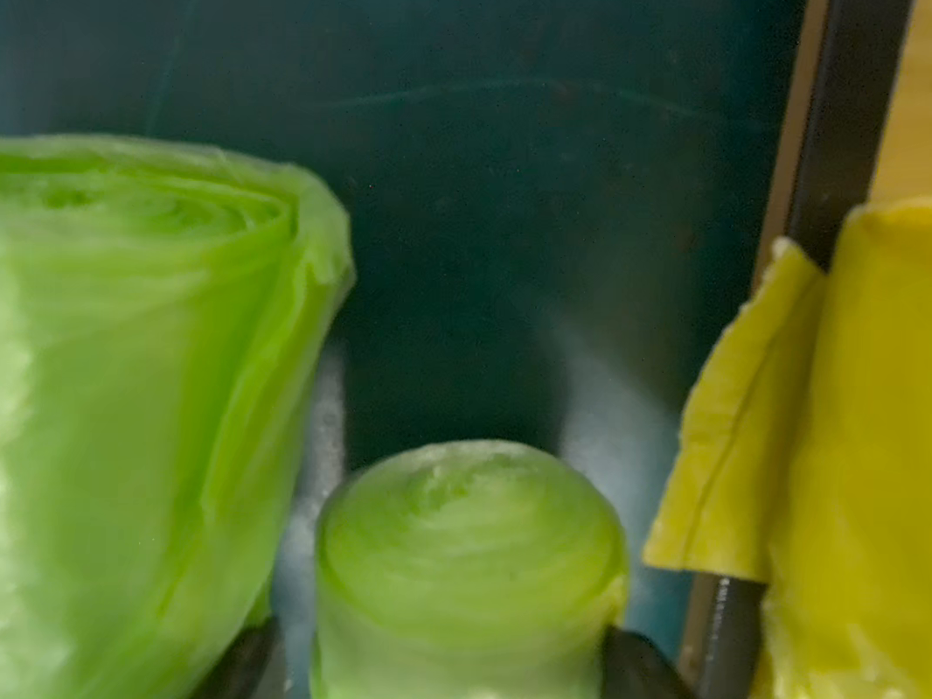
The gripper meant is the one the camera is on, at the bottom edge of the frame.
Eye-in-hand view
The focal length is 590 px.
The arm brings its fingertips to the green roll @ 470,555 by translating the gripper 0.4 cm to the right, 2.1 cm up and 0.2 cm forward.
